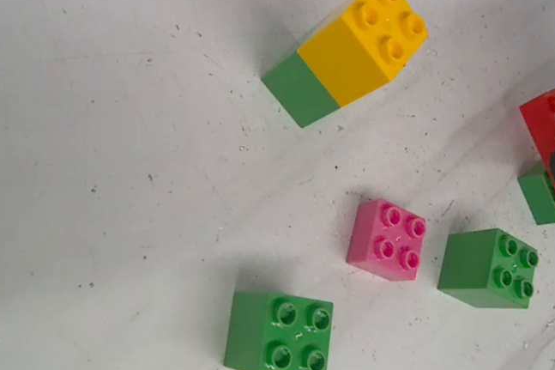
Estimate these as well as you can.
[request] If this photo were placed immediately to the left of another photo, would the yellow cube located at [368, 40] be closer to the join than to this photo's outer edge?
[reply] Yes
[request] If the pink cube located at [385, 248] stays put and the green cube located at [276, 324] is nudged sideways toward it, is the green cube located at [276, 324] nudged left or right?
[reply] Right
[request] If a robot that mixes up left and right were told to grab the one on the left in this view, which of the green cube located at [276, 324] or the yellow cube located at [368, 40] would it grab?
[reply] The yellow cube
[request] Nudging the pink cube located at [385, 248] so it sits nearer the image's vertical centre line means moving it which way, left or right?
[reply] Left
